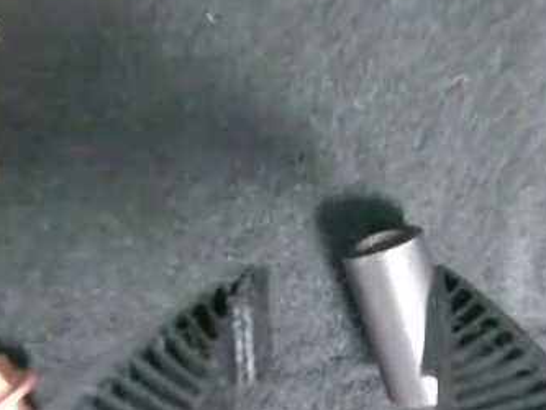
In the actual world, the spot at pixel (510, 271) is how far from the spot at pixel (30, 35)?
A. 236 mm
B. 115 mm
B. 115 mm
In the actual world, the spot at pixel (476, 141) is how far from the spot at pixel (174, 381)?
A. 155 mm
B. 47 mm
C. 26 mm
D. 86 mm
D. 86 mm
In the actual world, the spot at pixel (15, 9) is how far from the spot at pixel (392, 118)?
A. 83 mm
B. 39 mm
A. 83 mm
